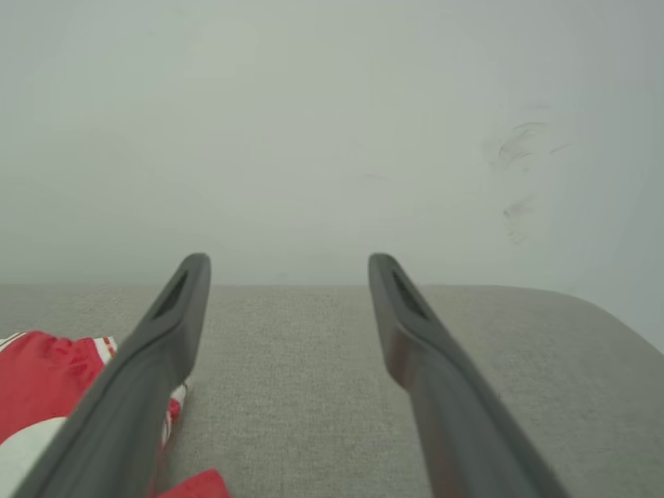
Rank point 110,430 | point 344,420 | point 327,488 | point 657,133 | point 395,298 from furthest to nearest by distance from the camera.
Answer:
point 657,133
point 344,420
point 327,488
point 395,298
point 110,430

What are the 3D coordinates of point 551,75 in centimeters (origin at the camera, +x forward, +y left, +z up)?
(54.8, -28.6, 22.9)

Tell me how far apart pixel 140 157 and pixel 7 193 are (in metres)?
0.224

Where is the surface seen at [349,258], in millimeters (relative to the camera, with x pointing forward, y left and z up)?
(638, -25, -15)

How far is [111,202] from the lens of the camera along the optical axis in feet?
1.862

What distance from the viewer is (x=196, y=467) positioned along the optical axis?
0.224 meters

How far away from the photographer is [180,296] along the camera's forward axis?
8.9 cm

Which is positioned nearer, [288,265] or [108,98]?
[108,98]

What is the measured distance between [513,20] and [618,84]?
0.175m

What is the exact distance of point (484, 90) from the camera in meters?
0.549

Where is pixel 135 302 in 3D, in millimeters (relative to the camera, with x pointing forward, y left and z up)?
(390, 202, -55)

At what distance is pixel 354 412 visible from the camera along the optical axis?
10.65 inches

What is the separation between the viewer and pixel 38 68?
483 millimetres

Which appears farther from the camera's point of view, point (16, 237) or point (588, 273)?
point (588, 273)

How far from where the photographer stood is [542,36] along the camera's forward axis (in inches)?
20.74

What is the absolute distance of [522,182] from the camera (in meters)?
0.607

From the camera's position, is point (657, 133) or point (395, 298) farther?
point (657, 133)

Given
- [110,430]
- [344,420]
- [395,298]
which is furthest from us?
[344,420]

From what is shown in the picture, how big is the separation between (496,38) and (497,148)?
141mm

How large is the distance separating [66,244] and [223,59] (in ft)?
1.250

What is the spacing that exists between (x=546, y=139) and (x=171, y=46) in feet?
1.720

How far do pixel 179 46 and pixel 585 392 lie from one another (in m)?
0.560

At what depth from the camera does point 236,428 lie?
0.250 meters
